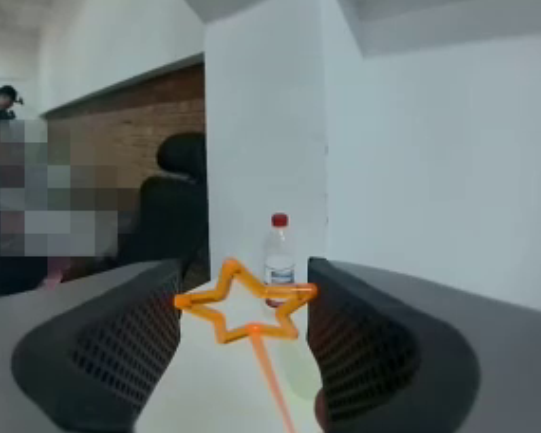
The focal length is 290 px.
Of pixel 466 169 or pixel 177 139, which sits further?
pixel 177 139

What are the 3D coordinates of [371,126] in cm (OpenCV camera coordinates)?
(23.2, -19.3, 61.6)

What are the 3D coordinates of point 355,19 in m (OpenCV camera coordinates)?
(0.206, -0.422, 0.529)

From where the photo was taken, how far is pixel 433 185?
1.872ft

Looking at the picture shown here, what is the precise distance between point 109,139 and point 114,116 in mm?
185

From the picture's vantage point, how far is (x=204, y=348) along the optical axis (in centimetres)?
52.9

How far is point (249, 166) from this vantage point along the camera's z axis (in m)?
0.655

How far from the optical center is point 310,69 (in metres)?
0.485

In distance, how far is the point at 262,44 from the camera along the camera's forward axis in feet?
1.767

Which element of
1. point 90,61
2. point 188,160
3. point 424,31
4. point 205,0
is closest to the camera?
point 424,31

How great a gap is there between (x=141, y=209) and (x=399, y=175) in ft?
3.123

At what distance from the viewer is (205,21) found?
63.0cm

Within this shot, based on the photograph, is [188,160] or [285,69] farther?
[188,160]

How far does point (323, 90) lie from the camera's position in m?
0.482

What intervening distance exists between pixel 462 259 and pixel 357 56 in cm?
48.7

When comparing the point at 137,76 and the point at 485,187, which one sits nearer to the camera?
the point at 485,187

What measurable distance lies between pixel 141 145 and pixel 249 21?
3.446 feet

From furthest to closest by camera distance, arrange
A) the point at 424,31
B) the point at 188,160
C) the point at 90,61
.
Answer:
the point at 90,61 → the point at 188,160 → the point at 424,31

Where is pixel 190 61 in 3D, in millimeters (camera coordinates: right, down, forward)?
(-274, -519, 854)

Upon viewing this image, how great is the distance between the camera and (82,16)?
57.13 inches

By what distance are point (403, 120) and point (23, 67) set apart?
512.7 cm

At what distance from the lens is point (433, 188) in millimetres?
573

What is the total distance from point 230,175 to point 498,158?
1.912 ft
